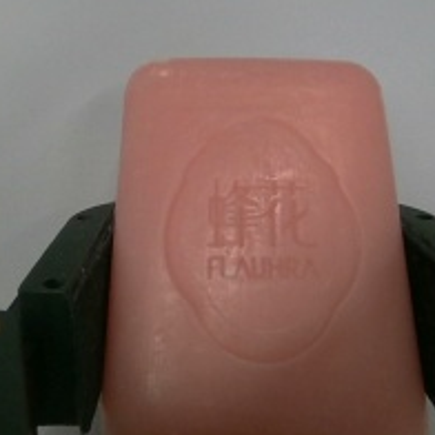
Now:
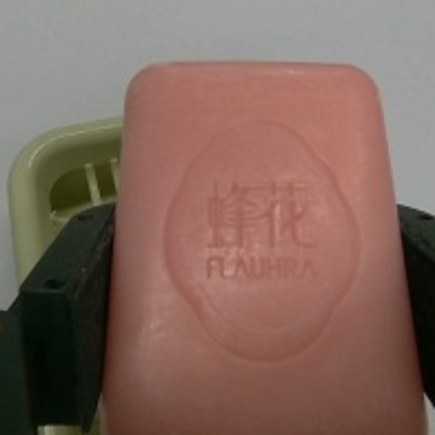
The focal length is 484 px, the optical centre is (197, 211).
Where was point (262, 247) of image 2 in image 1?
moved
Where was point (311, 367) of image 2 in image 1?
moved
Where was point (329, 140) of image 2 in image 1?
moved
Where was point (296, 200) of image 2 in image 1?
moved
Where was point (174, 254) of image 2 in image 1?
moved
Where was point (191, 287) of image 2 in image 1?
moved
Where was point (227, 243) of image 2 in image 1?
moved
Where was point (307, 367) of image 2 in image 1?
moved
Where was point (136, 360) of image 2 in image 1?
moved
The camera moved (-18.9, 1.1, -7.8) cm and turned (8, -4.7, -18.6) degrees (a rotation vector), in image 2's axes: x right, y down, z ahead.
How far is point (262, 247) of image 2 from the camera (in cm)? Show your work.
Match in image 1: it moved, so can't triangulate
Depth by eye: about 7.2 cm
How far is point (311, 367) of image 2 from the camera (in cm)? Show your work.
Match in image 1: it moved, so can't triangulate
Depth by eye: about 6.7 cm
